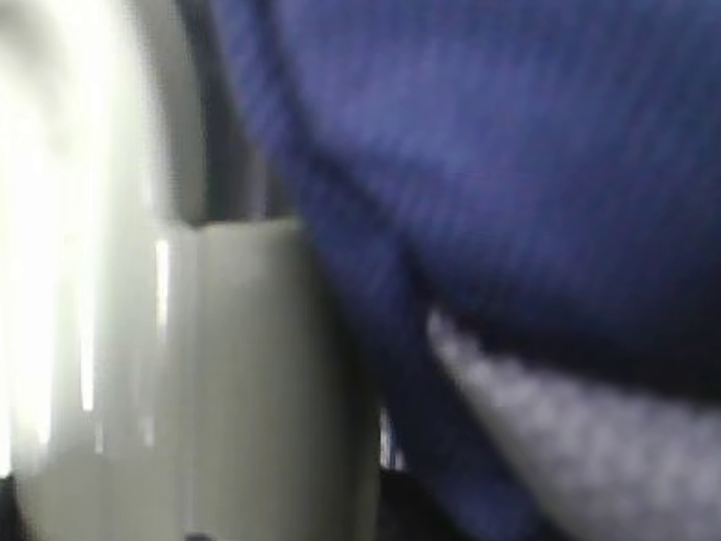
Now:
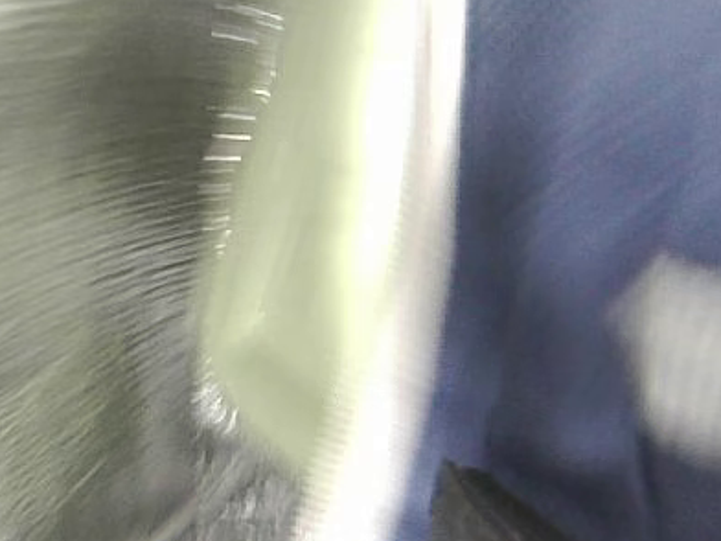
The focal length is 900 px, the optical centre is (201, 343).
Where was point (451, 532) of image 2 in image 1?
on the gripper
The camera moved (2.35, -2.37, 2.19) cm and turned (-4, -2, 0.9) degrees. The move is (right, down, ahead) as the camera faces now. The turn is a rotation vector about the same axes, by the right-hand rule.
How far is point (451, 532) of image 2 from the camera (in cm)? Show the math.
Match in image 1: it moves with the camera, so can't triangulate
Depth by eye ≈ 10.8 cm
